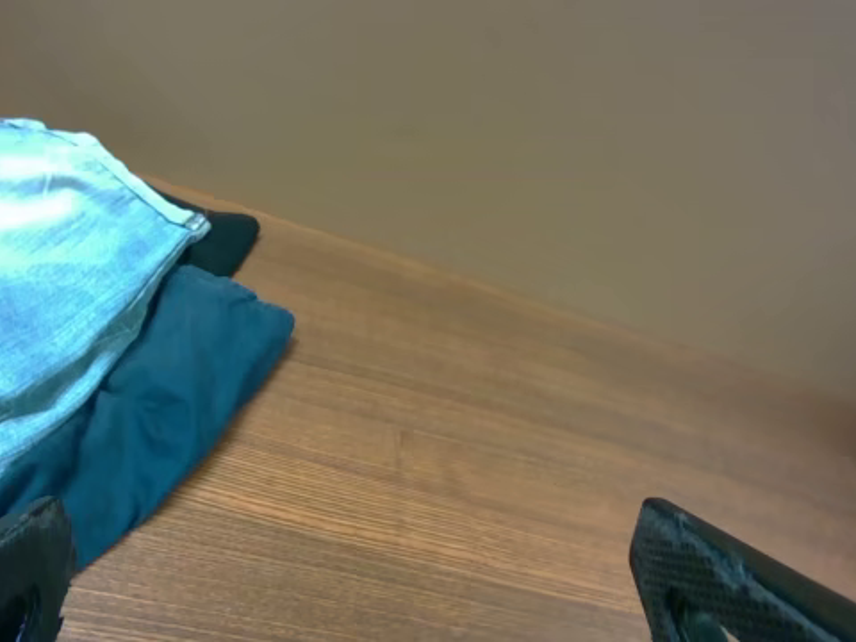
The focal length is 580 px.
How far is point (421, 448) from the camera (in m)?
0.38
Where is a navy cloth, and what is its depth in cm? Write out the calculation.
Position in the image: (116, 457)
Edges: (68, 420), (157, 505)
Apparent size = √((157 - 68)² + (505 - 420)²) = 123 px
Actual size ≈ 6.1 cm
Depth = focal length · actual size / apparent size = 580 · 6.1 / 123 = 28.8 cm
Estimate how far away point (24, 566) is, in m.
0.08
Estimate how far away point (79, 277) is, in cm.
35.1
